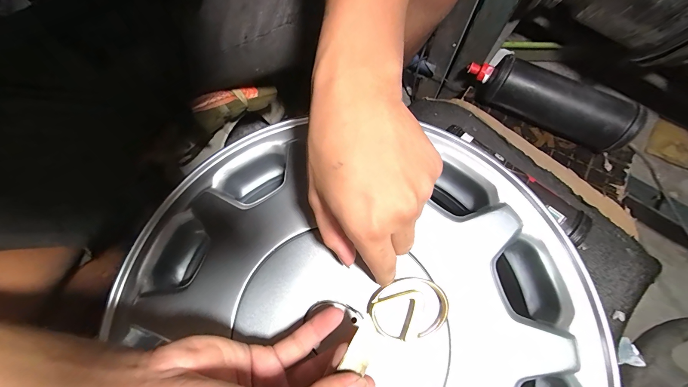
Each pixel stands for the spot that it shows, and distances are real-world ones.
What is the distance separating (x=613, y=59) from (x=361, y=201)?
2.532 ft

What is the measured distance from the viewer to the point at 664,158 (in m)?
0.696

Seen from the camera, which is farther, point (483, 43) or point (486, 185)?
point (483, 43)

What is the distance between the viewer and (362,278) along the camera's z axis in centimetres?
25.0

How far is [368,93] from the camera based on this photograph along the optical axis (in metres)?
0.174

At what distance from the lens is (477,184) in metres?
0.300

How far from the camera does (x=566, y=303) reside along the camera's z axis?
25.5 cm

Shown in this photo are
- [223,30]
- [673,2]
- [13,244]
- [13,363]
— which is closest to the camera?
[13,363]

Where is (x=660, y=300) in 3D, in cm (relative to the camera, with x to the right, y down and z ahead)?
(67.0, 22.7, 62.6)

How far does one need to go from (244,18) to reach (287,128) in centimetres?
14.1

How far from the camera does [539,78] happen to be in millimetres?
487

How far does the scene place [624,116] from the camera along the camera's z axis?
45.6 cm

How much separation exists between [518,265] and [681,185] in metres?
0.723

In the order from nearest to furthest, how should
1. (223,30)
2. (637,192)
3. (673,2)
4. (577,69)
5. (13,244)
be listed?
(13,244), (223,30), (673,2), (637,192), (577,69)

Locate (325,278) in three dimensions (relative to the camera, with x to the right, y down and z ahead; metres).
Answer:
(-0.016, 0.073, 0.253)

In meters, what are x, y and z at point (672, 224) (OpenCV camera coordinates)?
(0.699, 0.065, 0.630)

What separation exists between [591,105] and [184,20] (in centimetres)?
59.7

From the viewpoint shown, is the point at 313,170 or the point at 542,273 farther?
the point at 542,273

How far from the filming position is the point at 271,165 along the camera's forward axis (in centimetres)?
34.1

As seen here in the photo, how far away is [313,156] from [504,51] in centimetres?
71.4

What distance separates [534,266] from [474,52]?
38.7cm

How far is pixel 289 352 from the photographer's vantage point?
0.208 meters

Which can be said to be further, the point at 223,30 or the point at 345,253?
the point at 223,30
